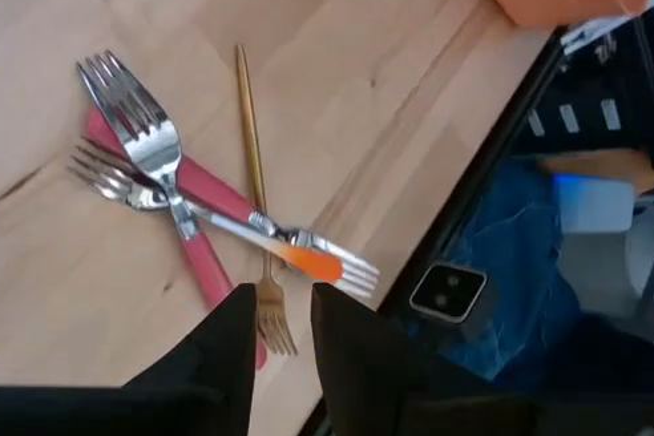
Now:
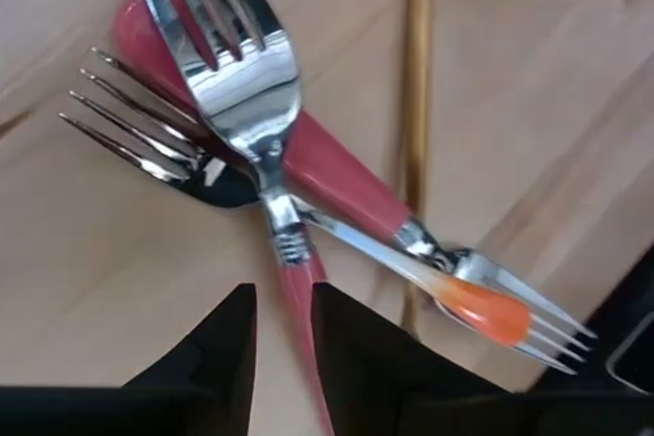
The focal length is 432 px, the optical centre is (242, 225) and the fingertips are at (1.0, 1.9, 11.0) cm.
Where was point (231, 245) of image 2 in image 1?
[155, 232]
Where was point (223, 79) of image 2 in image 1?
[142, 144]
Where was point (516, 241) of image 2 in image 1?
[334, 223]
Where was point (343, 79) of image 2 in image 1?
[207, 140]
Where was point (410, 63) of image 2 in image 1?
[245, 127]
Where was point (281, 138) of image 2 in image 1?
[175, 171]
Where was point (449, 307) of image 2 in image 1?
[294, 265]
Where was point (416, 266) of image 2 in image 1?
[268, 240]
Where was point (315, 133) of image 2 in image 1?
[193, 167]
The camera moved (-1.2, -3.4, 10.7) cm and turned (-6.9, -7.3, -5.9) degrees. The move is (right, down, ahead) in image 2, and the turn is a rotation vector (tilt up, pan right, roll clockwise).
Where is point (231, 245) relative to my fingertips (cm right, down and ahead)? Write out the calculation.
Same point in image 1: (155, 232)
Lens distortion: small
With the camera's turn undone = (155, 232) rotated by (6.9, 7.3, 5.9) degrees = (213, 174)
Parallax in y = 174 - 245 = -71 px
Pixels from centre = 174 - 225 = -51 px
Depth = (focal length * move down - pixels from centre * move ahead) / parallax = (432 * (-3.4) - (-51) * 10.7) / (-71) = (-1468.8 - (-545.7)) / (-71) = -923.1 / (-71) = 13.0 cm
Right of the camera = (x - centre x) * depth / focal length = (231 - 242) * 13.0 / 432 = -0.3 cm
Down from the camera = (y - centre y) * depth / focal length = (245 - 225) * 13.0 / 432 = 0.6 cm
Offset = (right, down, depth) - fingertips = (-0.3, 0.6, 13.0) - (1.0, 1.9, 11.0) = (-1.3, -1.3, 2.0) cm
Between the fingers? no
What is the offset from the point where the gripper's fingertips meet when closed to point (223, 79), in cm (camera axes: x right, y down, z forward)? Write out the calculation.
Same point in image 1: (142, 144)
Lens distortion: small
With the camera's turn undone = (142, 144) rotated by (6.9, 7.3, 5.9) degrees = (208, 84)
Parallax in x = 208 - 223 = -15 px
Pixels from centre = 208 - 242 = -34 px
Depth = (focal length * move right - pixels from centre * move ahead) / parallax = (432 * (-1.2) - (-34) * 10.7) / (-15) = (-518.4 - (-363.8)) / (-15) = -154.6 / (-15) = 10.3 cm
Right of the camera = (x - centre x) * depth / focal length = (223 - 242) * 10.3 / 432 = -0.5 cm
Down from the camera = (y - centre y) * depth / focal length = (79 - 225) * 10.3 / 432 = -3.5 cm
Offset = (right, down, depth) - fingertips = (-0.5, -3.5, 10.3) - (1.0, 1.9, 11.0) = (-1.5, -5.4, -0.7) cm
Between the fingers? no
